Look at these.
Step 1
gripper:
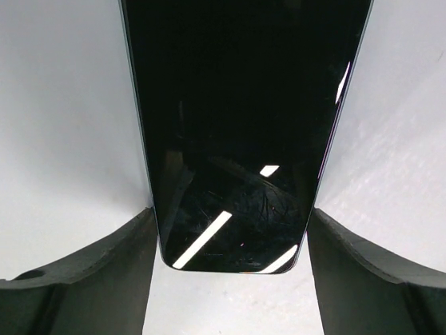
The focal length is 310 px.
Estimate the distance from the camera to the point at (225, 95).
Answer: 0.106 metres
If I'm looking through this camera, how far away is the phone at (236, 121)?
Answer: 0.112 metres
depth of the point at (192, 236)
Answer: 0.145 metres
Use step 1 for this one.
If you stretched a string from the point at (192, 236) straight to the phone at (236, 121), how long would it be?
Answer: 0.062 metres
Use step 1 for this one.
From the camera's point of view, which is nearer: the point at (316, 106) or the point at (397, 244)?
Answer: the point at (316, 106)
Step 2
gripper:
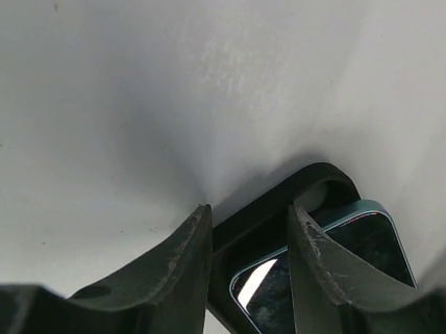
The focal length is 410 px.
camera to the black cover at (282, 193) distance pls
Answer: 0.154 metres
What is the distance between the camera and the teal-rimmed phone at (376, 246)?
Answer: 0.157 metres
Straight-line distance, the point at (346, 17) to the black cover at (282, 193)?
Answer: 0.067 metres
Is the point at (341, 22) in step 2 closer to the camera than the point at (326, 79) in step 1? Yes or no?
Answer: no
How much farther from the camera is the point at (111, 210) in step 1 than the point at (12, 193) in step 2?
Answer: 0.022 metres
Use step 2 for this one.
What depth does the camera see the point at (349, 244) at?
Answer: 0.153 metres
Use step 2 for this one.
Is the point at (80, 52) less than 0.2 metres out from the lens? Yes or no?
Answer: yes
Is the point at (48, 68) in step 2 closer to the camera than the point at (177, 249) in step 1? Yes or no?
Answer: yes
